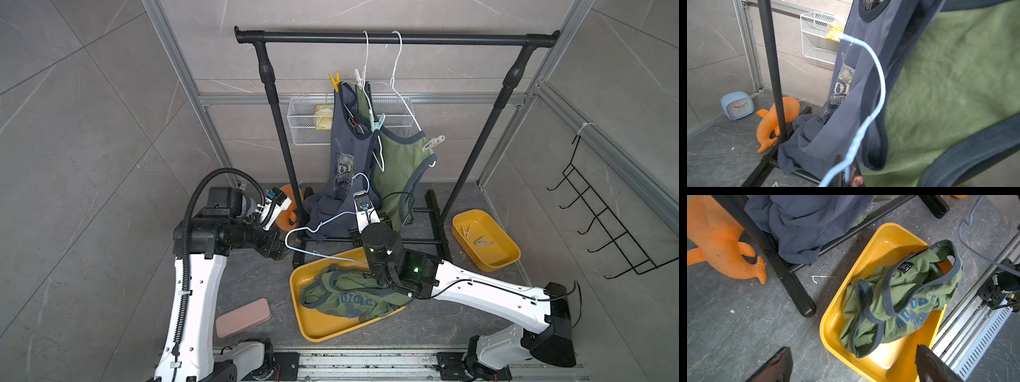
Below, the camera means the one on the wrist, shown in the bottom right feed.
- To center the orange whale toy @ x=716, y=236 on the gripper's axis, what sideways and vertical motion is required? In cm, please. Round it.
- Aiming the tool tip at the orange whale toy @ x=716, y=236 without moving forward requires 31 centimetres left and 0 centimetres up.
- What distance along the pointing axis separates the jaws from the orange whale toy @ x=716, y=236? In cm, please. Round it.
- The orange whale toy @ x=716, y=236 lies ahead of the gripper tips, along the gripper axis, by 27 centimetres.
